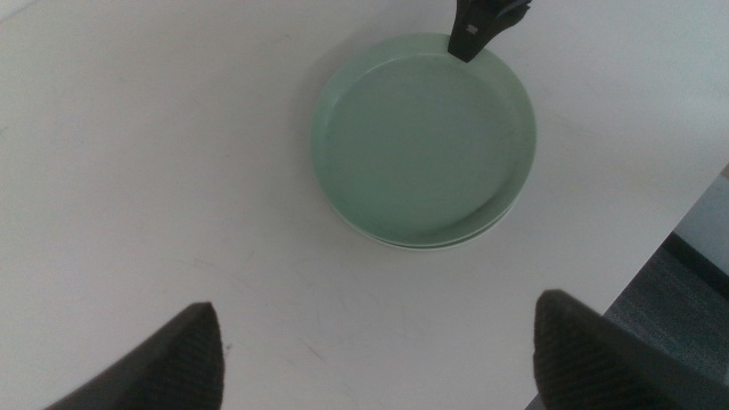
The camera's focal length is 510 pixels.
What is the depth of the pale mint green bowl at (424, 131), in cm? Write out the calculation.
Physical size ≈ 19.6 cm
Edges: (318, 102), (525, 179)
Size in the image = √((525 − 318)² + (179 − 102)²) = 221 px
Depth = focal length × physical size ÷ size in the image = 510 × 19.6 ÷ 221 = 45.2 cm
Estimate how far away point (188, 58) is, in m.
0.524
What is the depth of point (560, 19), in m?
0.547
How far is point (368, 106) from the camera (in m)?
0.488
